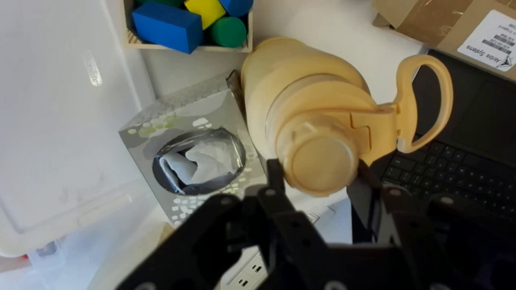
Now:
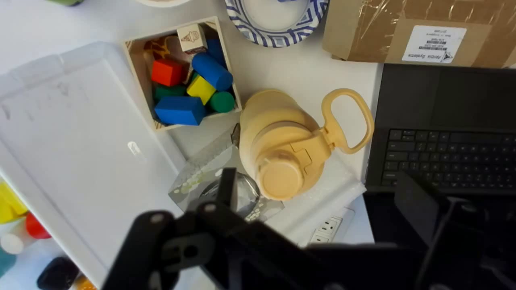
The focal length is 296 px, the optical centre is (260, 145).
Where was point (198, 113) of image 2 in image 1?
[193, 37]
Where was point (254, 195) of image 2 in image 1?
[238, 165]
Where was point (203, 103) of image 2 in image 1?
[203, 26]
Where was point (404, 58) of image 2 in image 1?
[460, 48]
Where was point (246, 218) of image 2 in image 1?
[219, 192]
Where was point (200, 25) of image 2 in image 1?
out of view
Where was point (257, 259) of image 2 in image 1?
on the gripper
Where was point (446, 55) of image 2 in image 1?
[506, 61]
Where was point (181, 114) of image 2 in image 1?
[169, 31]
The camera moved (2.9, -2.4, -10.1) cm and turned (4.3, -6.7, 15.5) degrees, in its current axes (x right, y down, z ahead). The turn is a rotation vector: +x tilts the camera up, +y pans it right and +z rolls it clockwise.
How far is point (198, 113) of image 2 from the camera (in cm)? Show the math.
Match in image 1: (193, 37)
Lens distortion: small
Corrected for the turn = (193, 37) rotated by (-4.3, 6.7, -15.5) degrees = (207, 80)
Parallax in y = 80 - 113 = -33 px
Pixels from centre = 80 - 145 = -65 px
Depth = (focal length * move down - pixels from centre * move ahead) / parallax = (296 * (-2.4) - (-65) * (-10.1)) / (-33) = (-710.4 - 656.5) / (-33) = -1366.9 / (-33) = 41.4 cm
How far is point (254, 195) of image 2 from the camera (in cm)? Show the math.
Match in image 1: (238, 165)
Lens distortion: small
Corrected for the turn = (238, 165) rotated by (-4.3, 6.7, -15.5) degrees = (281, 188)
Parallax in x = 281 - 254 = 27 px
Pixels from centre = 281 - 260 = 21 px
Depth = (focal length * move right - pixels from centre * move ahead) / parallax = (296 * 2.9 - 21 * (-10.1)) / 27 = (858.4 - (-212.1)) / 27 = 1070.5 / 27 = 39.6 cm
